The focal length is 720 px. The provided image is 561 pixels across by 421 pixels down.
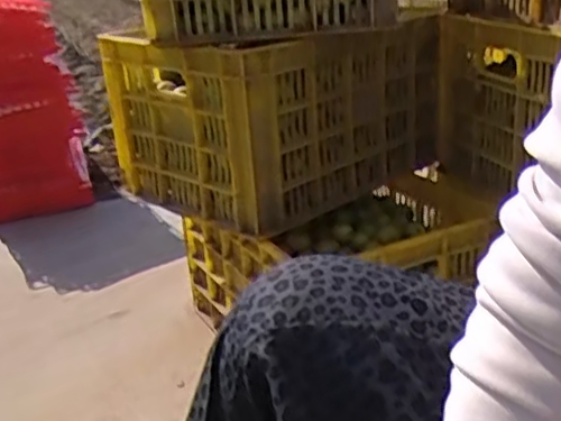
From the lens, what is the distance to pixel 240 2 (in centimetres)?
98.4

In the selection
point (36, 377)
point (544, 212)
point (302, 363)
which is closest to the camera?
point (544, 212)

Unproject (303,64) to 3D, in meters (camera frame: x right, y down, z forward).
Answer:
(0.033, -0.207, 1.024)

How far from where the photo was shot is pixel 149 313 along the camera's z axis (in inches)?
60.53

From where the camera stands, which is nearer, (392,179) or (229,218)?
(229,218)

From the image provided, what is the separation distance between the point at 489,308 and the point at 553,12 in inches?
30.05

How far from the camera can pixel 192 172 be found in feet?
3.771

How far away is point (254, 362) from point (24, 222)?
6.079ft

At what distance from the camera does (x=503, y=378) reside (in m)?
0.315

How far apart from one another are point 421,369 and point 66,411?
99.3 centimetres

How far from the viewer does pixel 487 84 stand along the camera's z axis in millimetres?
1137

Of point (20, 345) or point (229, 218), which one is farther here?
point (20, 345)

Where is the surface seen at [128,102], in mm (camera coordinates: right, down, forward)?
(-252, -179, 1217)

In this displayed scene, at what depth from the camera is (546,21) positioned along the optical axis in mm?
982

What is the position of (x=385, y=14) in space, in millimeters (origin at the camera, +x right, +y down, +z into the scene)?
(144, -269, 984)

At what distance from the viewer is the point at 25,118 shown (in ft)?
6.941

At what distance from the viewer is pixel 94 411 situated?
1.226m

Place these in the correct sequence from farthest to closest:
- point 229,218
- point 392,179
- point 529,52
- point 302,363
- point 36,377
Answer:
point 36,377 → point 392,179 → point 229,218 → point 529,52 → point 302,363

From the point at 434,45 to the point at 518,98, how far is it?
0.232 meters

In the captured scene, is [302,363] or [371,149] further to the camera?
[371,149]

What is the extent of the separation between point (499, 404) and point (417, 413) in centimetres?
8.4

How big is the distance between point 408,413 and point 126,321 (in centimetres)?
119.1

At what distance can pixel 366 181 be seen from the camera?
122.5cm
